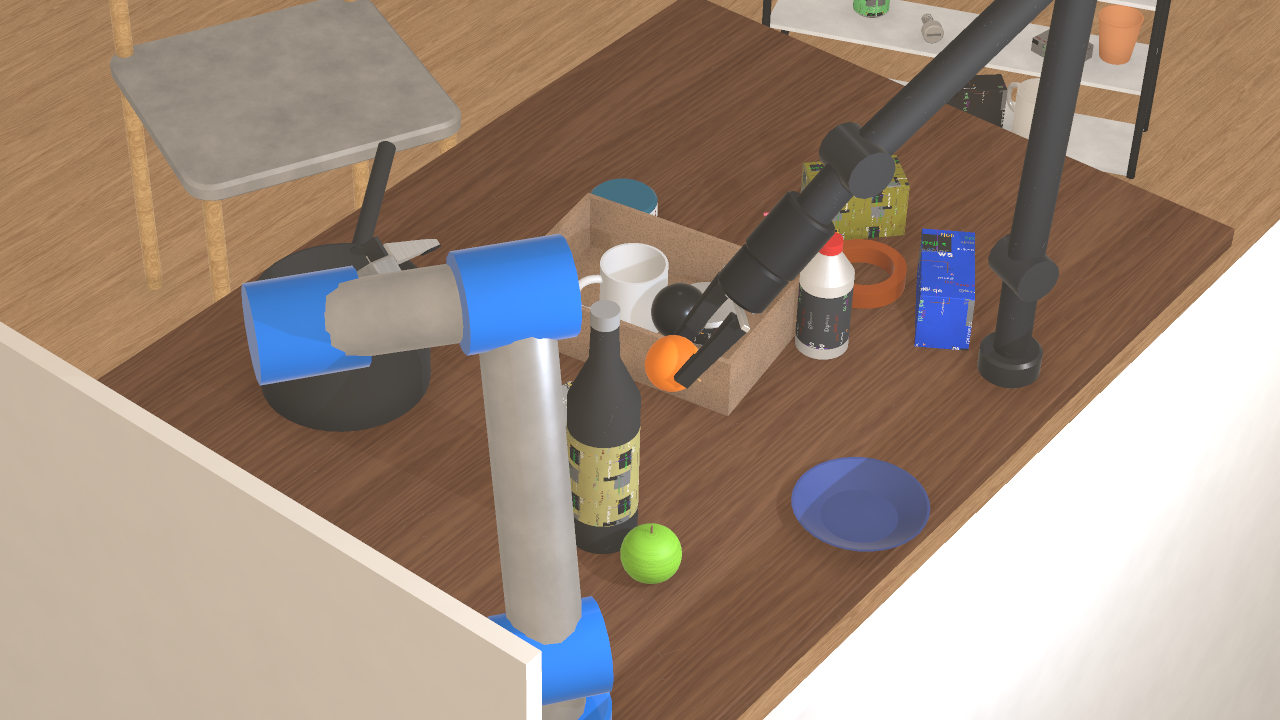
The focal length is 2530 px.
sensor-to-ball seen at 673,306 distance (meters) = 2.87
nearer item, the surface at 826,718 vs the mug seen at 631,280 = surface at 826,718
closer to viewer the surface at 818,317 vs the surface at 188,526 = surface at 188,526
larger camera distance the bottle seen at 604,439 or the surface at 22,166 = surface at 22,166
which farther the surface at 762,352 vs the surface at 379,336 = surface at 762,352
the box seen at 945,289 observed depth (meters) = 2.92
